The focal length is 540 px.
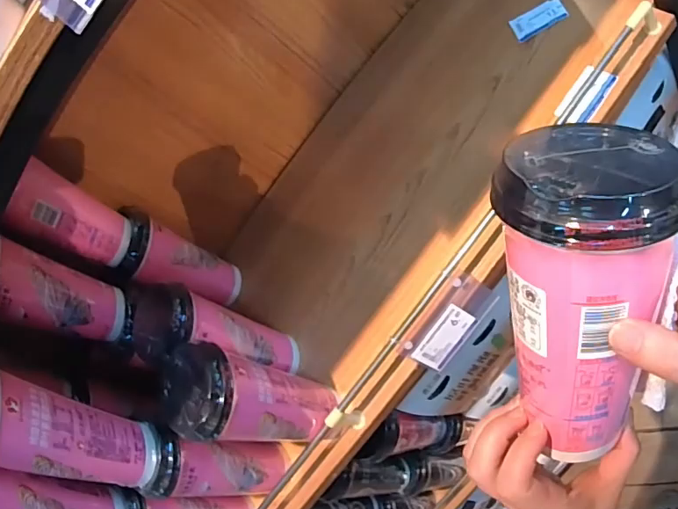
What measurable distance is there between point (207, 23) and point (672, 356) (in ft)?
1.945

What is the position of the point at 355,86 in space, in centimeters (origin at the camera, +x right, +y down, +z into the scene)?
(1.7, -22.4, 70.9)

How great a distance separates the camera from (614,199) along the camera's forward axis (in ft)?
0.632

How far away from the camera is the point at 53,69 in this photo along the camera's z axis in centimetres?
27.1

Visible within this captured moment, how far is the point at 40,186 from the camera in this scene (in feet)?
1.754

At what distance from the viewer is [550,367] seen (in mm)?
237

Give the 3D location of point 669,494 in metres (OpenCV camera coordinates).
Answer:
(0.819, 0.690, 1.156)

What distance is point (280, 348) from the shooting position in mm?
608

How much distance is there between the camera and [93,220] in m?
0.570

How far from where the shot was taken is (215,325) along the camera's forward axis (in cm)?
52.8

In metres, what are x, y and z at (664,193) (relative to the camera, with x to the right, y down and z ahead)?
(0.127, -0.022, 0.185)

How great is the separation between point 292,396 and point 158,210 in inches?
13.53

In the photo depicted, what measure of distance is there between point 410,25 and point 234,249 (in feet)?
1.312

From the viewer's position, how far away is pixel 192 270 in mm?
667

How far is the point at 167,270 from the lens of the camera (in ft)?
2.095
